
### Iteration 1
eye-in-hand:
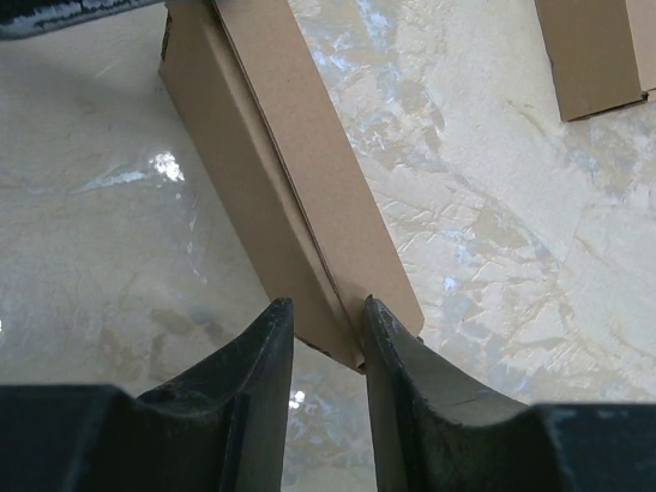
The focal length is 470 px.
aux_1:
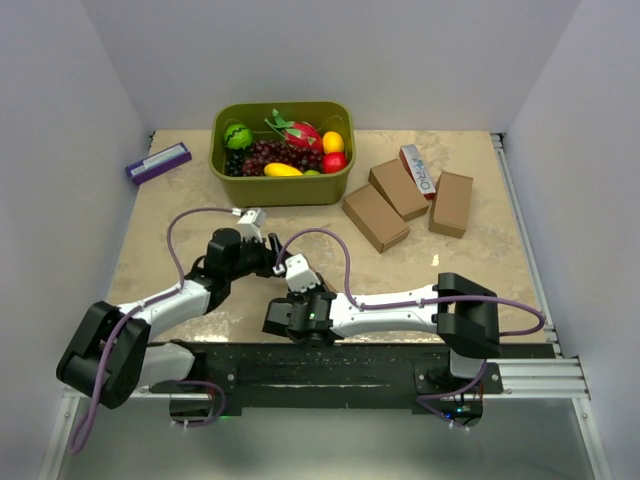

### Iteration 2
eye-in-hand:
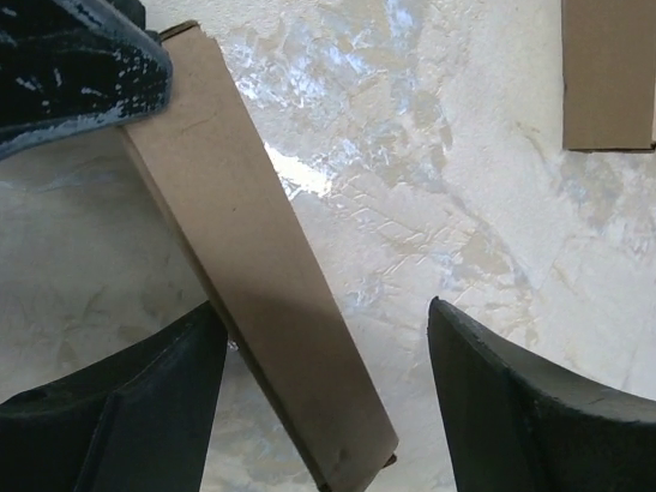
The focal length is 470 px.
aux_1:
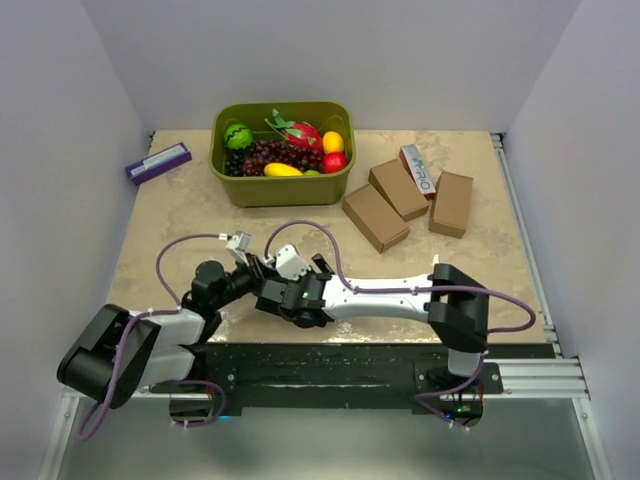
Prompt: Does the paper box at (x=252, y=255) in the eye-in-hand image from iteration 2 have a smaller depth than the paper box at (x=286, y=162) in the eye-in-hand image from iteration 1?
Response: yes

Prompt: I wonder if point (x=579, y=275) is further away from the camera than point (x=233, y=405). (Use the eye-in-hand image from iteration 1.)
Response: yes

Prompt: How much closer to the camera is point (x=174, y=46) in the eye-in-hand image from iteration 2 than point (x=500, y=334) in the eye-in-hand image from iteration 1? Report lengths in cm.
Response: 18 cm

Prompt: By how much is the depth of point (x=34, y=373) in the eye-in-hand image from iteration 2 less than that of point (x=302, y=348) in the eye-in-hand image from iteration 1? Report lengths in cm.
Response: 6 cm

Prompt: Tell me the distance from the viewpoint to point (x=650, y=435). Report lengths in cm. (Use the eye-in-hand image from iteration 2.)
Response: 5 cm

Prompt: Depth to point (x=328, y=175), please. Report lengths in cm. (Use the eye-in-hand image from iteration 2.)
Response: 21 cm

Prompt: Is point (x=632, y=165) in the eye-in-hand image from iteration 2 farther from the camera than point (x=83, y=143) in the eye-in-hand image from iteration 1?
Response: yes

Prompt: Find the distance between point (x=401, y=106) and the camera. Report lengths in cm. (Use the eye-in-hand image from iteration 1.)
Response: 25 cm

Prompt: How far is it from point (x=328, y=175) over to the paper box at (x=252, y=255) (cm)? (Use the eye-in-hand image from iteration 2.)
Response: 11 cm

